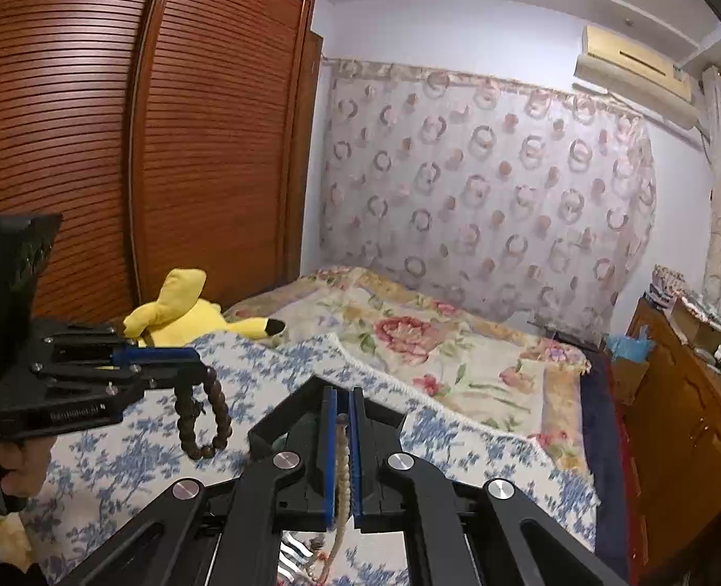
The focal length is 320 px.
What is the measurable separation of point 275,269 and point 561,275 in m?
1.698

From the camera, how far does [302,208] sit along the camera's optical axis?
219.8 cm

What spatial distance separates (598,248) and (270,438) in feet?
6.806

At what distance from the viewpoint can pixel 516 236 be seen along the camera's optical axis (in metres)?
1.841

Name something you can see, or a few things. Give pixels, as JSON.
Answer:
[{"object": "thin beige bead strand", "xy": [343, 467]}, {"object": "slatted wardrobe", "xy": [58, 149]}, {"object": "bracelet", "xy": [204, 420]}]

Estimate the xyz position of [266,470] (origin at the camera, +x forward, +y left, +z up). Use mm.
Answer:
(70, 24, -45)

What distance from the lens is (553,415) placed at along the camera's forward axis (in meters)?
0.828

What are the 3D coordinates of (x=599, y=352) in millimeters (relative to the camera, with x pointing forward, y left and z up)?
(1474, -1404, -309)

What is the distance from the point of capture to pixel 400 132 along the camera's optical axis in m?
1.950

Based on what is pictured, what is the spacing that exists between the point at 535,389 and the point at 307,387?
905 mm

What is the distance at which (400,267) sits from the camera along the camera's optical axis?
2.242m

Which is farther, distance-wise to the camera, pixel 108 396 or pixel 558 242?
pixel 558 242

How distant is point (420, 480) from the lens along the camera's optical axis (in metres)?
0.069

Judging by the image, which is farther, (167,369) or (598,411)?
(598,411)

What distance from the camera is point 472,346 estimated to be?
1178mm

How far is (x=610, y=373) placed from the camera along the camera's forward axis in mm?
1043

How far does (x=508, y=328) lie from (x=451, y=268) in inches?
32.88

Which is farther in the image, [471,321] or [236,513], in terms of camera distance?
[471,321]
